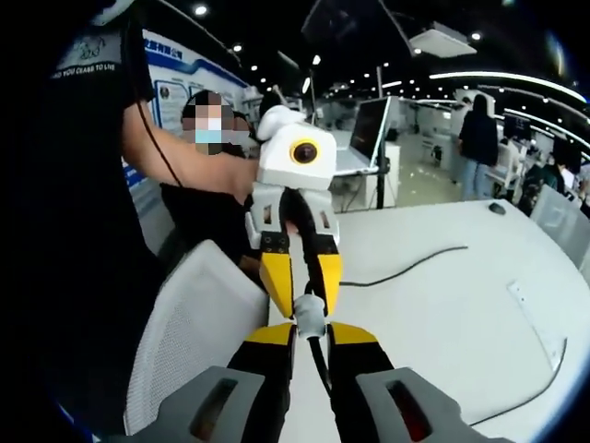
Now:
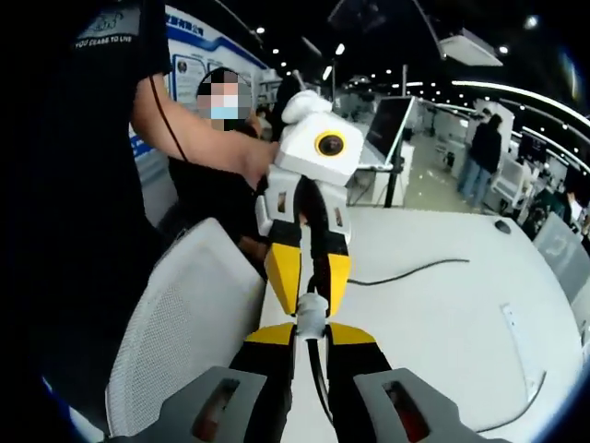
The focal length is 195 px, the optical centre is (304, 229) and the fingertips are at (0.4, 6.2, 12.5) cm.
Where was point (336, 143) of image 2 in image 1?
[310, 150]
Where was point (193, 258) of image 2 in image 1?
[194, 280]
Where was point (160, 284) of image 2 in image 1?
[166, 307]
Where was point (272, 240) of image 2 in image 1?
[262, 251]
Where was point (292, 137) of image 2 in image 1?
[269, 151]
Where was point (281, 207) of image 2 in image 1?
[268, 219]
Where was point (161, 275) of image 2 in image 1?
[166, 298]
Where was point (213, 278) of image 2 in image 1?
[216, 297]
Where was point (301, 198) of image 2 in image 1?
[287, 209]
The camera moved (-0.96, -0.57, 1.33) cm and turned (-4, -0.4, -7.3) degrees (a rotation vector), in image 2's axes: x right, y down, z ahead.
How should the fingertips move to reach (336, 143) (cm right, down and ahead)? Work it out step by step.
Match in image 1: (310, 150)
Lens distortion: too large to triangulate
Depth ≈ 14.8 cm
Right of the camera ≈ 2.7 cm
Down from the camera ≈ -7.1 cm
Offset = (right, down, depth) − fingertips = (2.7, -7.1, 14.8) − (0.4, 6.2, 12.5) = (2.3, -13.3, 2.3) cm
If I closed now, would that point be between the fingertips? no
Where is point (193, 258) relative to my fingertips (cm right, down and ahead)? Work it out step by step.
Match in image 1: (194, 280)
Lens distortion: too large to triangulate
Depth ≈ 28.4 cm
Right of the camera ≈ -18.4 cm
Down from the camera ≈ 4.9 cm
Offset = (right, down, depth) − fingertips = (-18.4, 4.9, 28.4) − (0.4, 6.2, 12.5) = (-18.8, -1.3, 15.9) cm
If I closed now, would that point be between the fingertips? no
